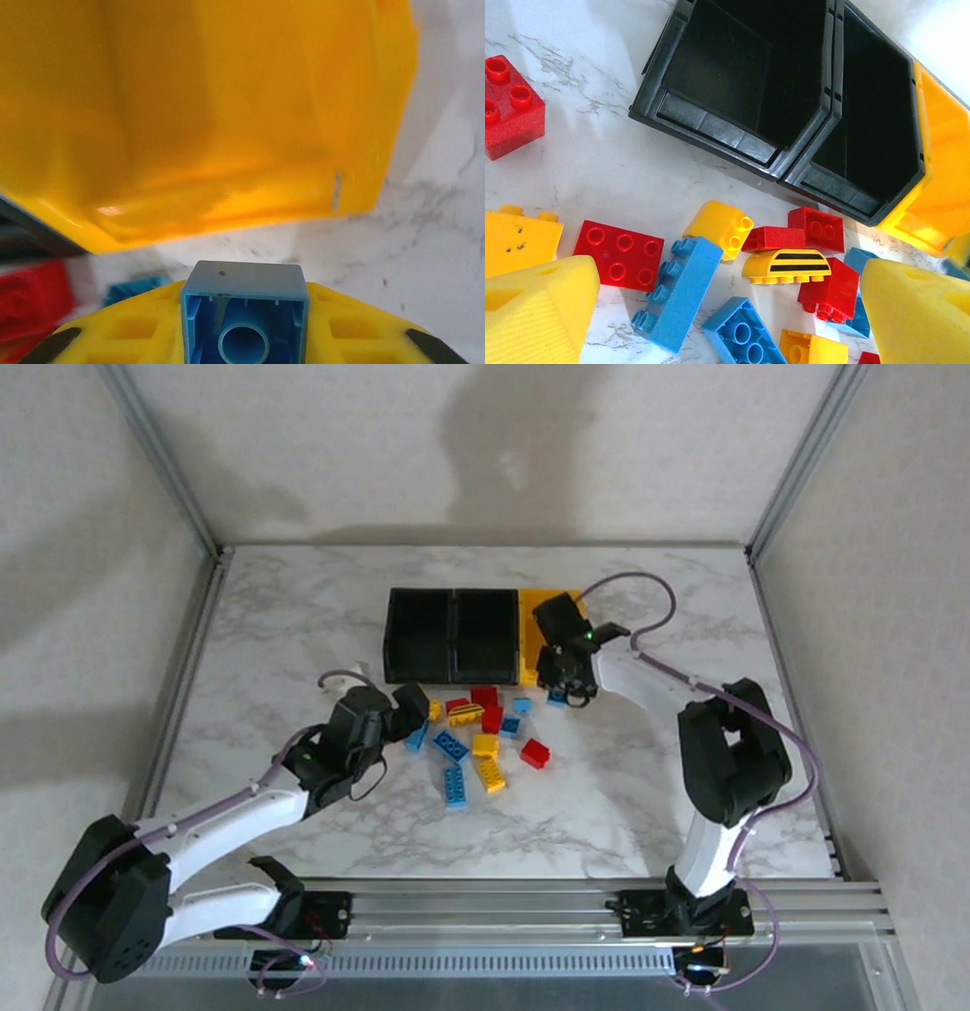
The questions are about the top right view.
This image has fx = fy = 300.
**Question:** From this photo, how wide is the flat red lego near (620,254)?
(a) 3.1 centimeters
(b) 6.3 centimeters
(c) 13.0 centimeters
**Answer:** a

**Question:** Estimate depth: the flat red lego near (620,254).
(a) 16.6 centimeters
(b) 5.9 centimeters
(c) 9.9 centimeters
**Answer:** a

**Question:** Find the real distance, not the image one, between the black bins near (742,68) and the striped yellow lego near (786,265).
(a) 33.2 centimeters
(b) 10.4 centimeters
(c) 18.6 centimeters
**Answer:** c

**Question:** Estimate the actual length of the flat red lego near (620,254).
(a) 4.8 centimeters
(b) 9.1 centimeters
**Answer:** a

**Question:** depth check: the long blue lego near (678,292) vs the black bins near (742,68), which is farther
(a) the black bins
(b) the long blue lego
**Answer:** a

